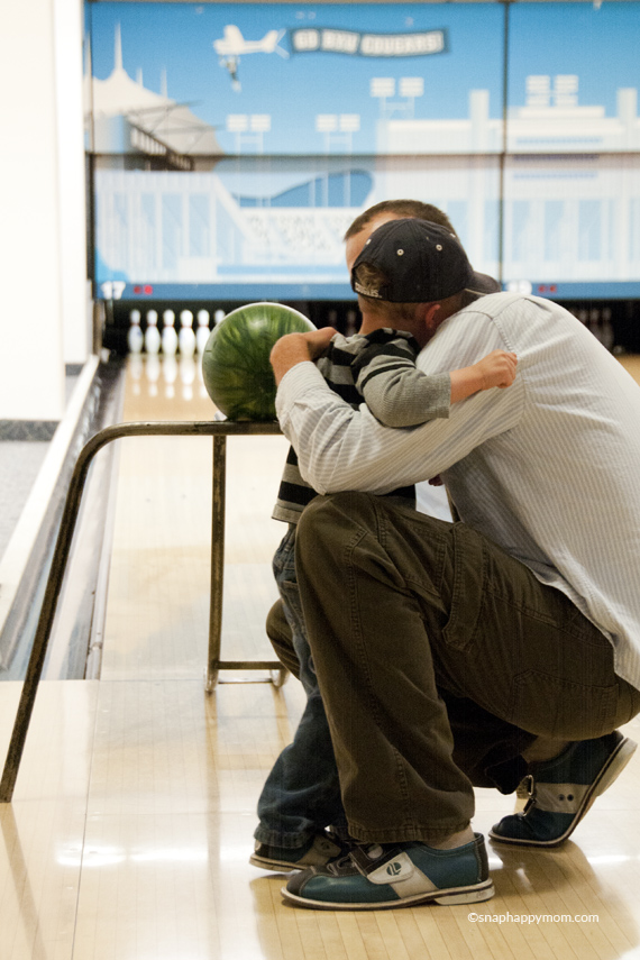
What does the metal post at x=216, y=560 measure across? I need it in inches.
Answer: Edge to edge, the metal post at x=216, y=560 spans 0.9 in.
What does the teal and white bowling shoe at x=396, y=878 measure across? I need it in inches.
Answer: Edge to edge, the teal and white bowling shoe at x=396, y=878 spans 3.5 in.
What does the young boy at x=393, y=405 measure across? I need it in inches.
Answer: Edge to edge, the young boy at x=393, y=405 spans 8.9 in.
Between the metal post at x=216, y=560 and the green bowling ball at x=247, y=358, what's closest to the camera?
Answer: Looking at the metal post at x=216, y=560 and the green bowling ball at x=247, y=358, the camera sits closer to the green bowling ball.
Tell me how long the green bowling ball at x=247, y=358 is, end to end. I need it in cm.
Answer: The real-world length of the green bowling ball at x=247, y=358 comes to approximately 20.4 cm.
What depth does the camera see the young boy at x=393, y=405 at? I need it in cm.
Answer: From the lens, the young boy at x=393, y=405 is about 230.2 cm away.
